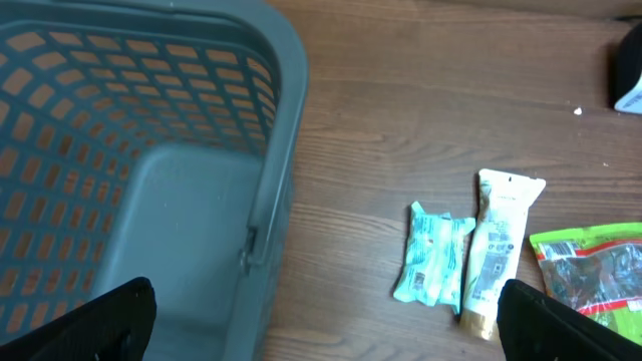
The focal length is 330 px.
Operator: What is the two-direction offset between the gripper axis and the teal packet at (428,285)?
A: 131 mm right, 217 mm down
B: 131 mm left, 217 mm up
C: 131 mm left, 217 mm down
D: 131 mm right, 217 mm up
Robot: A
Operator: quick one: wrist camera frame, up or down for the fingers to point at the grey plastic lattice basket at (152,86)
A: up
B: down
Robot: A
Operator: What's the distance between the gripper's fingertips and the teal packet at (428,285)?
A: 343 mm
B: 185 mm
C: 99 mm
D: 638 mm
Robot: A
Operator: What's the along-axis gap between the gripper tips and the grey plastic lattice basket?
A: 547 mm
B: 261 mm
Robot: B
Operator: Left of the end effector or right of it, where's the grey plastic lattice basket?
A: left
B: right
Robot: A
